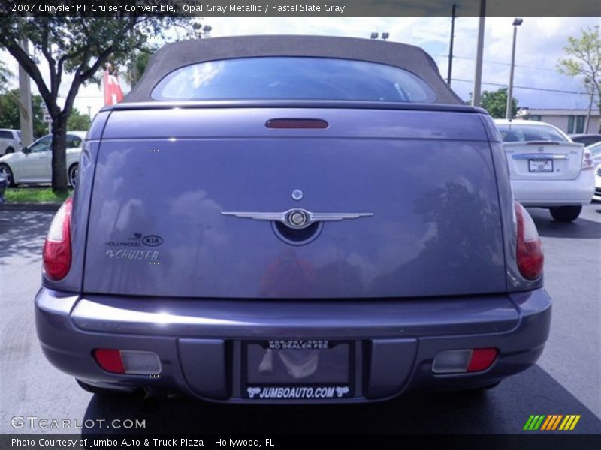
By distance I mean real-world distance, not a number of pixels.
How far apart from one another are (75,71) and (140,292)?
12413 millimetres

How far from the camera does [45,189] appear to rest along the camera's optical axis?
45.8 feet

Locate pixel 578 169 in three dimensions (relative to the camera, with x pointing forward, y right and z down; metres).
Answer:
(8.45, 3.93, -0.78)

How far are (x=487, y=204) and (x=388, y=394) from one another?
0.79 m

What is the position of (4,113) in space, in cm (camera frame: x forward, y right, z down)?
(1562, -773, -291)

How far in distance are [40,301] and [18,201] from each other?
32.1ft

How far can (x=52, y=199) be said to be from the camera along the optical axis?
1133 cm

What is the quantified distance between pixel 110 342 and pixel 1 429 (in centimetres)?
116

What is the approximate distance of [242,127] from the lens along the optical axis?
7.30 feet

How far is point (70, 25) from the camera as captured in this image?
11.3 meters

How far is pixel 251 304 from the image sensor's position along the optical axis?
6.97ft

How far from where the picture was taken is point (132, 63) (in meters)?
14.6

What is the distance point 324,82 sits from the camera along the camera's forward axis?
3148mm

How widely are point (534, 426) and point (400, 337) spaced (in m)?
1.26

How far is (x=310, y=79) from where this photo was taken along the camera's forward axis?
125 inches

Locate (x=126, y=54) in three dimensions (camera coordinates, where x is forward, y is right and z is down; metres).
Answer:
(12.62, -3.67, -3.60)

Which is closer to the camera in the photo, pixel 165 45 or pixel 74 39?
pixel 165 45

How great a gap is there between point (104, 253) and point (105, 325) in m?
0.26

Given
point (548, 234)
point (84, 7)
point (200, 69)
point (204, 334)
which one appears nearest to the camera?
point (204, 334)

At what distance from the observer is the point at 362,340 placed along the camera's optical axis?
2.09 metres

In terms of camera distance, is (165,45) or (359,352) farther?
(165,45)

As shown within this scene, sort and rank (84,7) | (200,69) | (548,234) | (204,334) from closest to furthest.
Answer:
(204,334)
(200,69)
(548,234)
(84,7)

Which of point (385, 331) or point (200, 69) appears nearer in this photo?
point (385, 331)
